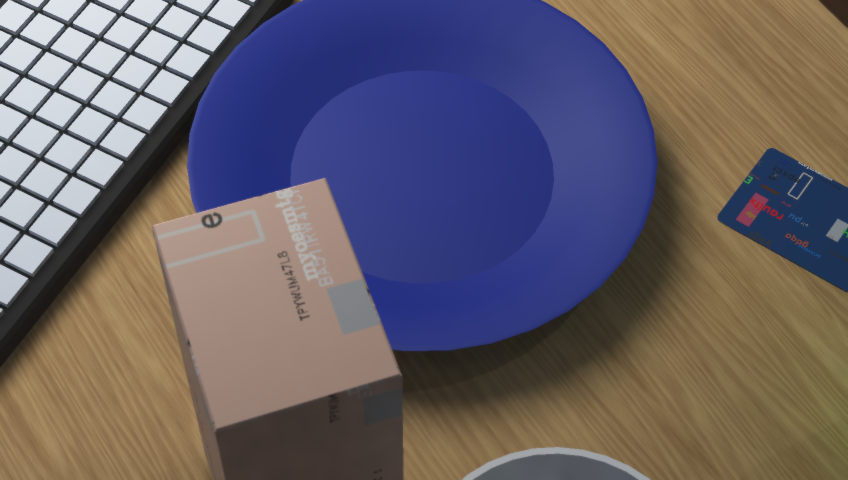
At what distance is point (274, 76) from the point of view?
82.8 centimetres

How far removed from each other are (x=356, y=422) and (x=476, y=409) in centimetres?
18.6

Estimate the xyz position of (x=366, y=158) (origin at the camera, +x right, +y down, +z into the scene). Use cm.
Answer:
(-2.8, -4.0, 81.3)

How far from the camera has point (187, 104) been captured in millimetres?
819

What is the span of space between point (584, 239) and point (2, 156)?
0.924ft

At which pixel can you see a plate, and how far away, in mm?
(440, 153), 815 mm

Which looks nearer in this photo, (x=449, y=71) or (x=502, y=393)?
(x=502, y=393)

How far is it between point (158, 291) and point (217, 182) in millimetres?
59

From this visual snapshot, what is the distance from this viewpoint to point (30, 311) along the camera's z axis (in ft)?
2.473

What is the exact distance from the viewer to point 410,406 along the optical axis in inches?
29.19

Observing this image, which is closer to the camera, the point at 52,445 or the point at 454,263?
the point at 52,445

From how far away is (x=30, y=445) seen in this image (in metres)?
0.730

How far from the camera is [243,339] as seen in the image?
1.812 feet

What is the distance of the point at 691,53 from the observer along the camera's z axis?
0.857m

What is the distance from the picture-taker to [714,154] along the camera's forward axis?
821 mm

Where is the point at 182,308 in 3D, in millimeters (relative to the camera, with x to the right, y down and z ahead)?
(-82, 23, 559)

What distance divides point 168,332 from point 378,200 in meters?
0.120
